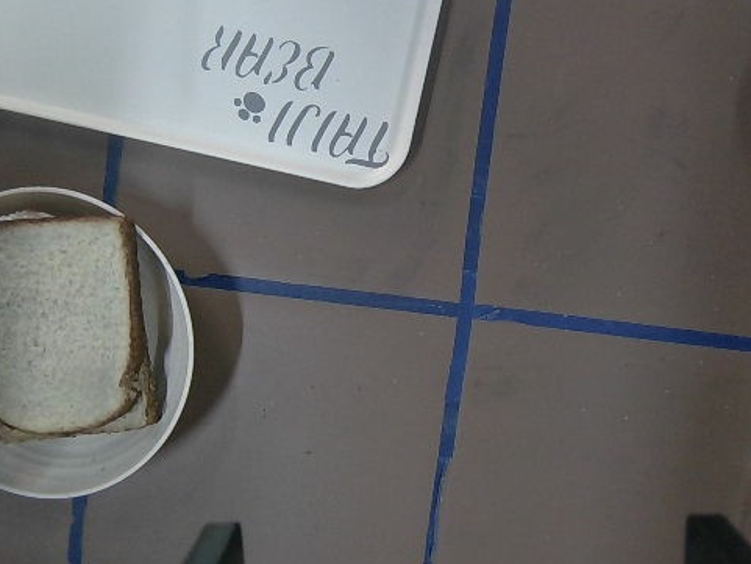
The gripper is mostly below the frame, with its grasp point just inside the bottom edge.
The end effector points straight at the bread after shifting 0.236 metres left and 0.011 metres up.
